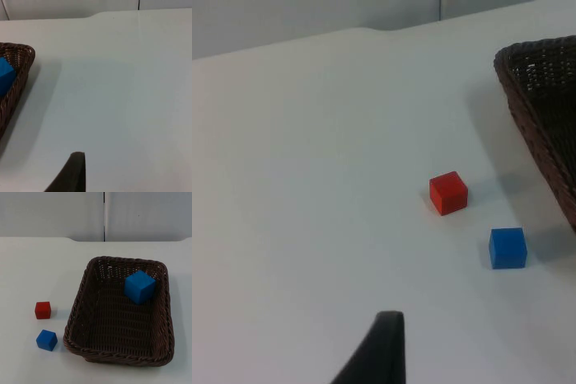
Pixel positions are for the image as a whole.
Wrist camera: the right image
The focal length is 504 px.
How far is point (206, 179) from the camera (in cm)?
55.0
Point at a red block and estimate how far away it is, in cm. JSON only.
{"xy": [448, 194], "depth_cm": 49.4}
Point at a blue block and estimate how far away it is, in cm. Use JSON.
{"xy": [508, 248], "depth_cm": 45.1}
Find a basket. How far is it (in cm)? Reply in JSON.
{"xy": [547, 157], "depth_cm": 47.0}
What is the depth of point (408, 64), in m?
0.685
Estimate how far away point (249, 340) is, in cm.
42.7
